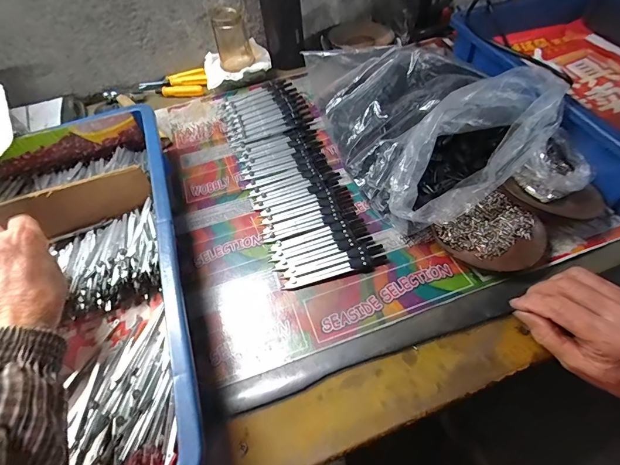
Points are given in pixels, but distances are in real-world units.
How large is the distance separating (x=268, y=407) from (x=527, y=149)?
38.2 cm

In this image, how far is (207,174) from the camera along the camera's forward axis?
47.0cm

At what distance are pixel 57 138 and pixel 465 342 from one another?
1.721 ft

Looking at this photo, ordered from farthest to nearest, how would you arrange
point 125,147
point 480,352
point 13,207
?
point 125,147 > point 13,207 > point 480,352

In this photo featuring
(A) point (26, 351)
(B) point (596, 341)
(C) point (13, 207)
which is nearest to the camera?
(A) point (26, 351)

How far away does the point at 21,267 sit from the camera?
24.4 cm

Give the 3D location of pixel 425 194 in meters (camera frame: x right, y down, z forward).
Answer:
(0.142, -0.046, 0.411)

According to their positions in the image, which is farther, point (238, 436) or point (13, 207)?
point (13, 207)

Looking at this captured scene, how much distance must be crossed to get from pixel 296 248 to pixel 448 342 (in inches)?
7.11

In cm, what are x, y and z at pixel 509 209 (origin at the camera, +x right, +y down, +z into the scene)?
(22.5, -2.6, 37.9)

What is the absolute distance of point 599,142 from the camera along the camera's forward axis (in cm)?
36.2

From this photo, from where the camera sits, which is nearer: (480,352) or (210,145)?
(480,352)

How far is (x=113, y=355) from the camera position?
1.029 ft

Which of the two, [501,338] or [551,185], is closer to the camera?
[501,338]

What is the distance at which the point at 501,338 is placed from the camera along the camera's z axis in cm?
30.8

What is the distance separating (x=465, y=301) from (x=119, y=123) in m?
0.465

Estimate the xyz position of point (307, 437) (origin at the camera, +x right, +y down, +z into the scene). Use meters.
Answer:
(-0.002, 0.169, 0.276)

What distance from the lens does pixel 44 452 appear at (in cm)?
18.7

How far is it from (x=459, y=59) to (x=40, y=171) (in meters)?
0.634

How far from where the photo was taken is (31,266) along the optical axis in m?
0.248

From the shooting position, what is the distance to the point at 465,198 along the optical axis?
372mm

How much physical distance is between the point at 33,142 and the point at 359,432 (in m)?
0.489

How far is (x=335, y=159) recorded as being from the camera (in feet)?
1.542
